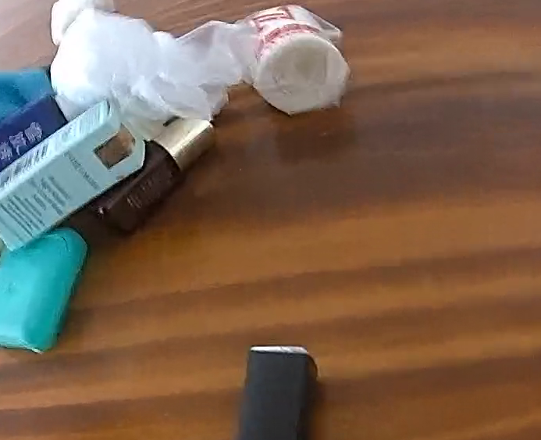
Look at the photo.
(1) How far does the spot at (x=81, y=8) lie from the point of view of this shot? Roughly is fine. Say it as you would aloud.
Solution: three hundred thirteen millimetres
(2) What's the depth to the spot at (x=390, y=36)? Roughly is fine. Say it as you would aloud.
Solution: two hundred thirty-eight millimetres
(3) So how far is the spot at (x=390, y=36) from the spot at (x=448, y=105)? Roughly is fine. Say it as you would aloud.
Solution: sixty-six millimetres
